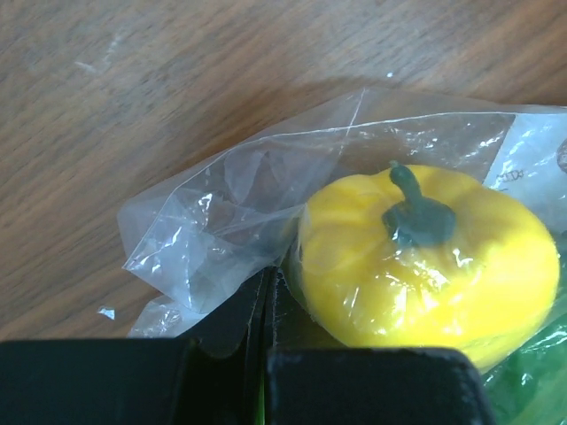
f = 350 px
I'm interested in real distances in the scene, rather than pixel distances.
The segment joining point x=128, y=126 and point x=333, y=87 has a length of 76mm.
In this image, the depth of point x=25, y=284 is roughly 151mm.
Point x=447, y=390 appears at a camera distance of 31mm.
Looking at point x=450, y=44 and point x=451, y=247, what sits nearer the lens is point x=451, y=247.
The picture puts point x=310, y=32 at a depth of 116mm.
